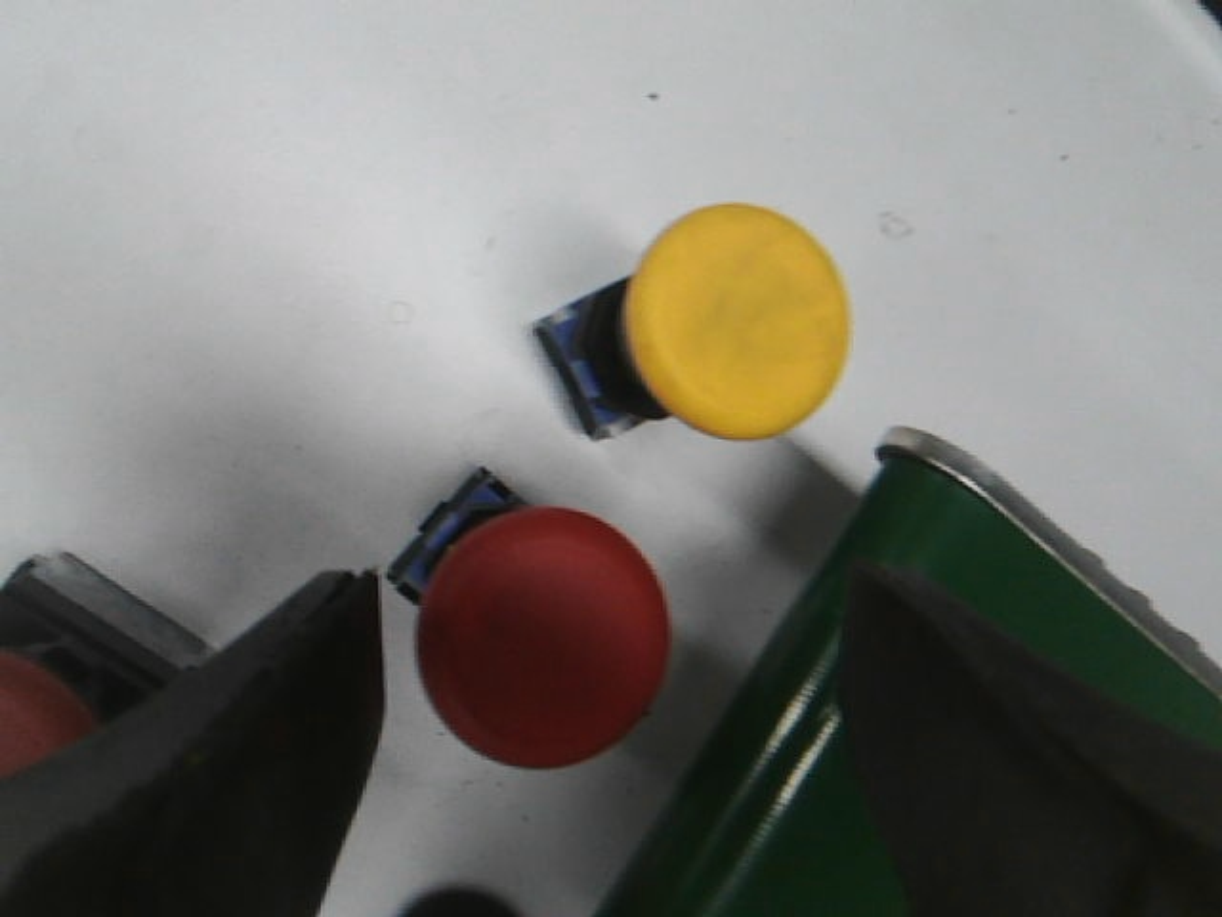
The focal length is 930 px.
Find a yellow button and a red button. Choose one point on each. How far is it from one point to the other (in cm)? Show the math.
Yellow button: pixel (736, 306), depth ≈ 15.0 cm
Red button: pixel (545, 629), depth ≈ 14.0 cm
Difference across the image ≈ 5.8 cm
Depth difference = 15.0 - 14.0 = 1.0 cm
Total distance = √(difference across the image² + depth difference²) = √(5.8² + 1.0²) = 5.9 cm
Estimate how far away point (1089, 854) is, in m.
0.071
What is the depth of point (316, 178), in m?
0.205
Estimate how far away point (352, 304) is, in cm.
20.7
